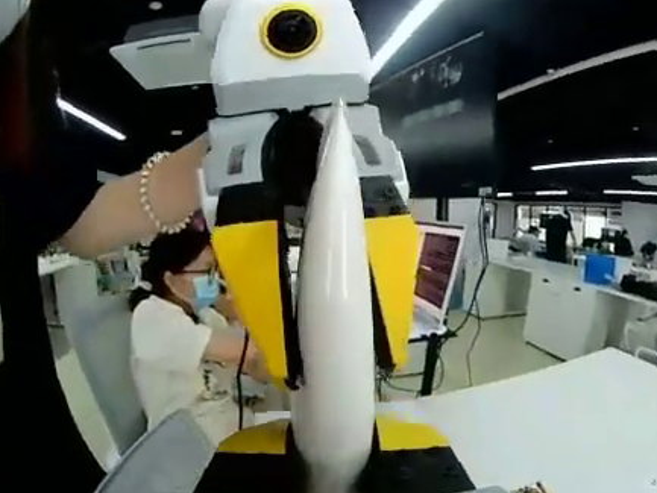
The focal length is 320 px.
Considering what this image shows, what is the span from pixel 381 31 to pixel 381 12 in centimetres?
23.1

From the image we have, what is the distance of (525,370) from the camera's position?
2.067m

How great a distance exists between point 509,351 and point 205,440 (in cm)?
290.2

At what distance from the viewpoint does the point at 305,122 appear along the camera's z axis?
156 millimetres

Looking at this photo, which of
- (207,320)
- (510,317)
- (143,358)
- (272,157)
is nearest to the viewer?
(272,157)

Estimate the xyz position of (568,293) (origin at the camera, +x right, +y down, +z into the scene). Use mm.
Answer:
(2029, 344, 2146)

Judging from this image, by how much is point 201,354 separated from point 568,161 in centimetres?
558.0

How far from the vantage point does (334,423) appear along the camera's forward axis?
7.2cm

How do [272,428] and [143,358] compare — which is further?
[143,358]

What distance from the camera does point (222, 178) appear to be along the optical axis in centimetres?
12.0

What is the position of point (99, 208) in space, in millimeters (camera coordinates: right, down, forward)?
(-259, -50, 296)

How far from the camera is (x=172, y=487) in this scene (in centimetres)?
22.4

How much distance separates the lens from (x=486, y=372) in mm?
2123

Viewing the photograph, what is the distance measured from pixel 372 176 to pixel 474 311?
3925 mm

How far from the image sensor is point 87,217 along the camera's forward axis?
29.6 cm

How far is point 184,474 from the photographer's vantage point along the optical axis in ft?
0.825

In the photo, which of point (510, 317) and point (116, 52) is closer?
point (116, 52)

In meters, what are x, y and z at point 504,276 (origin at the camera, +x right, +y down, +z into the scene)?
(2.108, 0.323, 3.431)

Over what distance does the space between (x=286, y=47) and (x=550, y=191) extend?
19.467 ft

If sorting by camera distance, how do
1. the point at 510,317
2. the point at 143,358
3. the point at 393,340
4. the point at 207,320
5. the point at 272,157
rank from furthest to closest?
the point at 510,317 → the point at 207,320 → the point at 143,358 → the point at 272,157 → the point at 393,340

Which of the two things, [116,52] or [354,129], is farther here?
[116,52]

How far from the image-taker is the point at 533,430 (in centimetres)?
44.8

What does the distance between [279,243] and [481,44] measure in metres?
0.668
